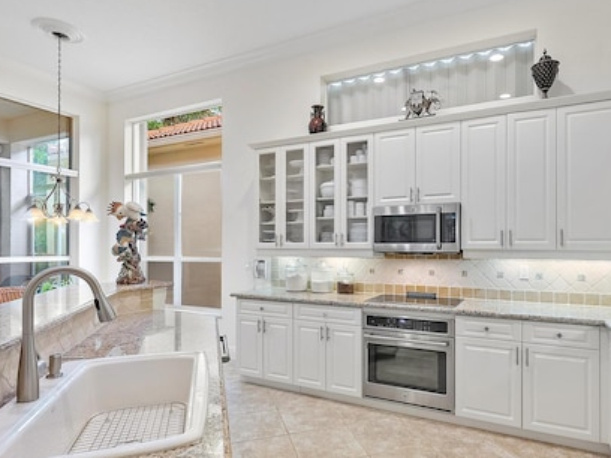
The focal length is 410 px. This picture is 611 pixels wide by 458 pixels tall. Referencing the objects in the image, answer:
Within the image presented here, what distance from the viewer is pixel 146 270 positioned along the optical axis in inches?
222

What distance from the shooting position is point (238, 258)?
472 cm

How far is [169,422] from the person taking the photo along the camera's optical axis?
1360 mm

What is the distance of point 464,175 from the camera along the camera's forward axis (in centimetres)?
312

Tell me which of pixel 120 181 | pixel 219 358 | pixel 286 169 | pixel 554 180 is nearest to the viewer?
pixel 219 358

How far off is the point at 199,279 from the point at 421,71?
352 cm

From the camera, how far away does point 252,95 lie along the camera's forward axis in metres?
4.69

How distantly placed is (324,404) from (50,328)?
7.77 ft

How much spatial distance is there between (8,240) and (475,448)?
17.5ft

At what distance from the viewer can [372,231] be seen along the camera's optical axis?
3526mm

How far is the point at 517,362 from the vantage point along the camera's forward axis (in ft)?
8.68

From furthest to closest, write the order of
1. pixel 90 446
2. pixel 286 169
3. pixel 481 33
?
pixel 286 169 > pixel 481 33 > pixel 90 446

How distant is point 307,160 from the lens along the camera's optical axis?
3.92 meters

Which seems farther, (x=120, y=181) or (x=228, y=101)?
(x=120, y=181)

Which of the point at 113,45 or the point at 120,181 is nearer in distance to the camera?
the point at 113,45

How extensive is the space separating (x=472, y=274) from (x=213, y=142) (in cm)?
360

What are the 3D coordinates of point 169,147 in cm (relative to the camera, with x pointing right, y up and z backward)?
(-181, 109, -577)

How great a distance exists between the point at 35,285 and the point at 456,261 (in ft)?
10.2

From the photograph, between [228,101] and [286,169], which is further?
[228,101]

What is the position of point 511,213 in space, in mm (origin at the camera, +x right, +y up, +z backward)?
(1552, 113, -2940)

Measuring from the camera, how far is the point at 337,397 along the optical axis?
3.41 metres

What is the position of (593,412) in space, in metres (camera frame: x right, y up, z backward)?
(1.84, -1.17, -2.38)

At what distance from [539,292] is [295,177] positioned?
241 centimetres
